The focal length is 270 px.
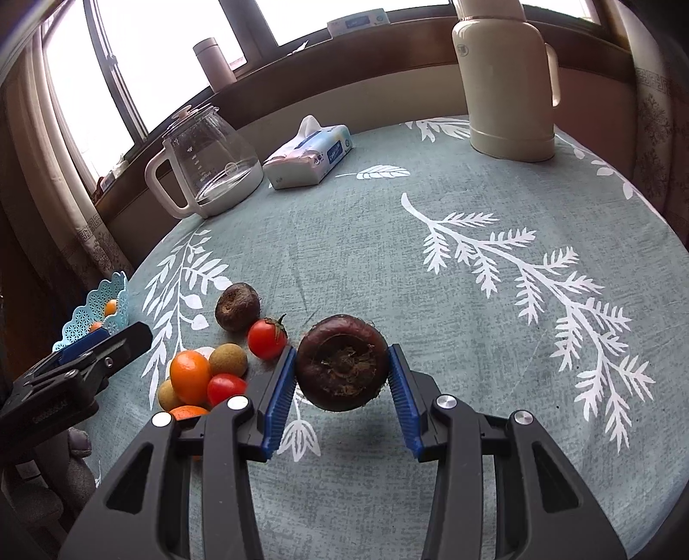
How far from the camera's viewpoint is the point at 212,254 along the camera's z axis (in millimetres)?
314

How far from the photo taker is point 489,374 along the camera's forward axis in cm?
11.9

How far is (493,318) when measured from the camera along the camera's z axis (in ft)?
0.455

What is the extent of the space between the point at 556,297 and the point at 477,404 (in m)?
0.088

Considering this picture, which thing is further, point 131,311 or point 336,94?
point 336,94

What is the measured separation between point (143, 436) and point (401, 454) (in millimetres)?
112

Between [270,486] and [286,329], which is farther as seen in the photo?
[286,329]

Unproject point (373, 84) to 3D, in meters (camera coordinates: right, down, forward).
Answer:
(0.064, -0.419, 0.438)

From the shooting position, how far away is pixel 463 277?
0.165 metres

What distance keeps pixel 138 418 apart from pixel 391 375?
239 mm

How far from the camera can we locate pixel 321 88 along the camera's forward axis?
455 mm

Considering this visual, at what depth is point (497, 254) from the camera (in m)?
0.168

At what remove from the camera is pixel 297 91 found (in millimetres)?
464

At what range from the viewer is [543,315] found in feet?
0.411

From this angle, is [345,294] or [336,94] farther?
[336,94]

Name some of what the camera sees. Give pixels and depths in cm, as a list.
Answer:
- cherry tomato (267,338): 16.7 cm
- dark round fruit (342,362): 10.6 cm

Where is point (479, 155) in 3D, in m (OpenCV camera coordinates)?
(0.173, -0.163, 0.273)

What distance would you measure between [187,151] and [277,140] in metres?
0.245
